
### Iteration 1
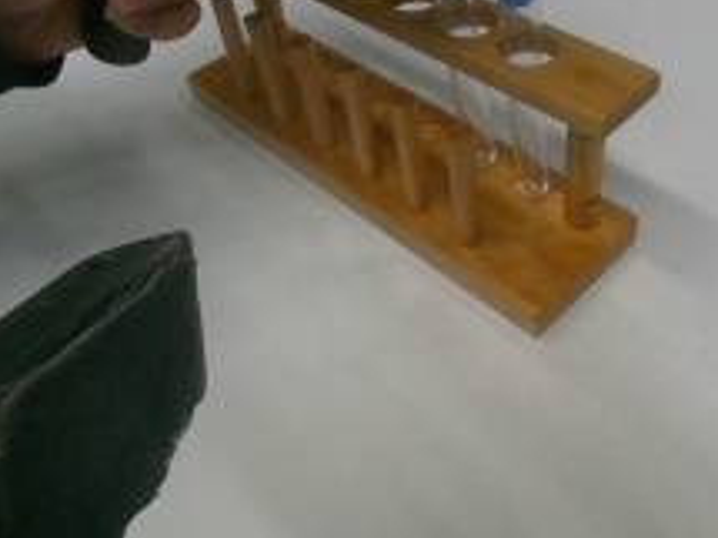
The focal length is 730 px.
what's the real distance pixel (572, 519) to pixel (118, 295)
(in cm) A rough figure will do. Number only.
19
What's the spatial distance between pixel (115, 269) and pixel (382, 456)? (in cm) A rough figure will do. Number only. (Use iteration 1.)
19
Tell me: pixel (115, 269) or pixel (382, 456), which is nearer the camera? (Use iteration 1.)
pixel (115, 269)

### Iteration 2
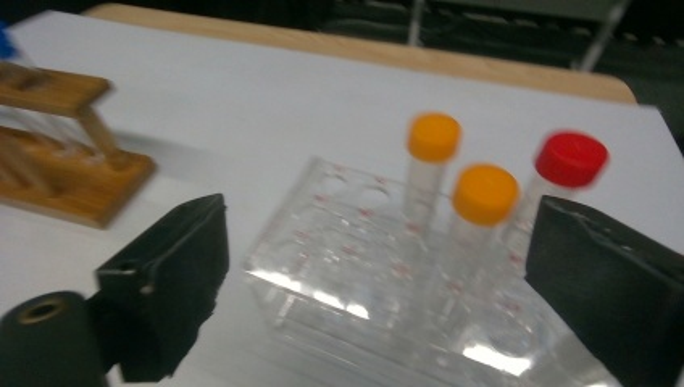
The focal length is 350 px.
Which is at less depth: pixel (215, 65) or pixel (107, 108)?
pixel (107, 108)
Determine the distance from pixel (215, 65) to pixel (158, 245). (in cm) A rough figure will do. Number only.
40
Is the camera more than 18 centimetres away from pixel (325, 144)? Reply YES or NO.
YES

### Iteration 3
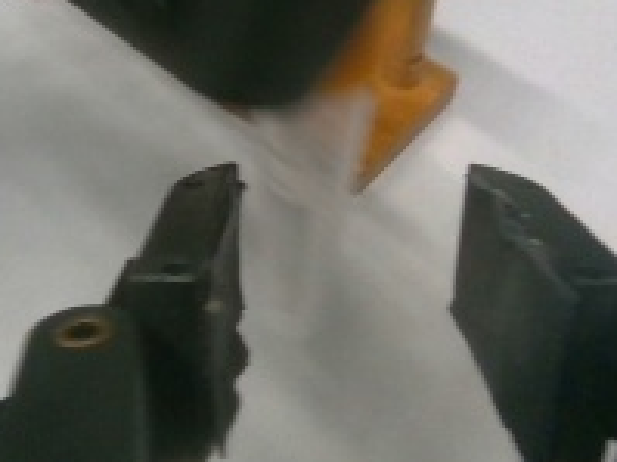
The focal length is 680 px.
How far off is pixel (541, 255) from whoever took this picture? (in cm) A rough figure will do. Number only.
8
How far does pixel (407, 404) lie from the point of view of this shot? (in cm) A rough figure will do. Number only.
22
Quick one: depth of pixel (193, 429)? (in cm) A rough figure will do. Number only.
8

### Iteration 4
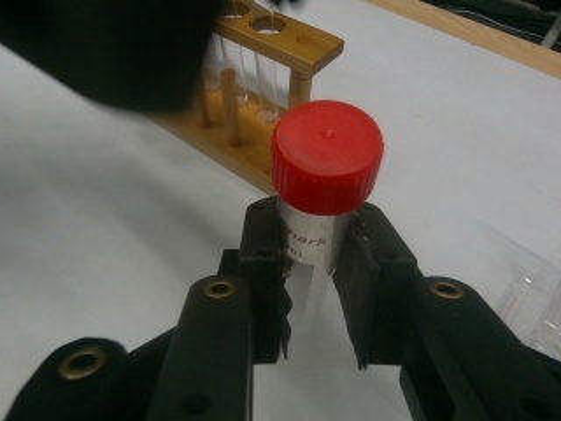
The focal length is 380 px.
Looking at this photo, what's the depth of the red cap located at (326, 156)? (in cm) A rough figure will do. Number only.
6
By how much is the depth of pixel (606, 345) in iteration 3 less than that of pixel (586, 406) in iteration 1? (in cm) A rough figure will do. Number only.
17
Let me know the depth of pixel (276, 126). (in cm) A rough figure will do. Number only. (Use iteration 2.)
34
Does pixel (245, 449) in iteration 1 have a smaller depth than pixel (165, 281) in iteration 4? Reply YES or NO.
NO
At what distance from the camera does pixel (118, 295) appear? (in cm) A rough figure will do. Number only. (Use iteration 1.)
8
